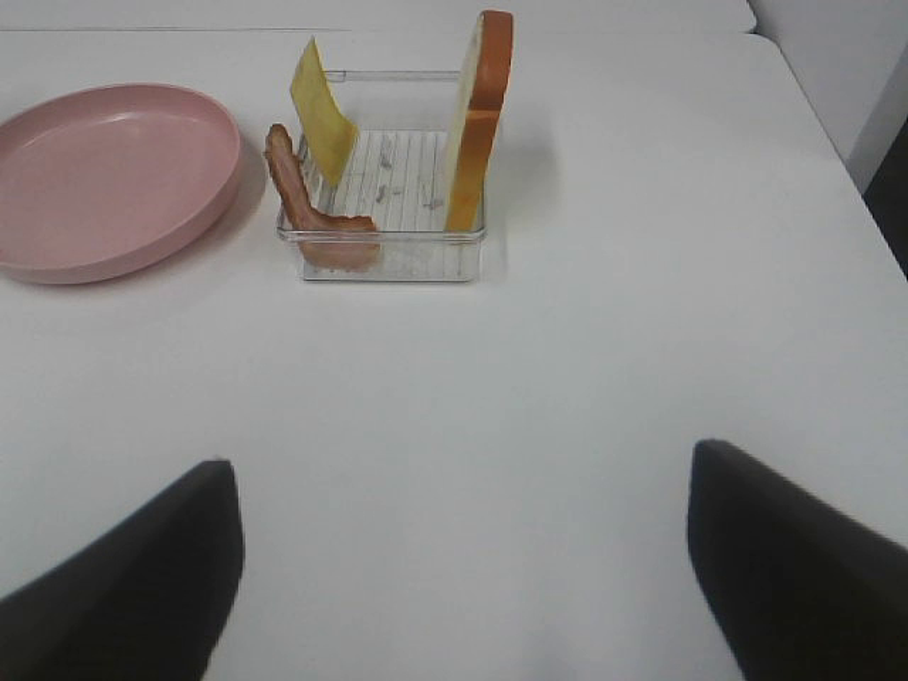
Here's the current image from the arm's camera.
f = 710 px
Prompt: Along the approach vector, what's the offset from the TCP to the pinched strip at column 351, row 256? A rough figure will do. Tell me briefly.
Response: 0.35 metres from the fingertips.

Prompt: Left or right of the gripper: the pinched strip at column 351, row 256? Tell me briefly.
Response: Left, as far as I can tell.

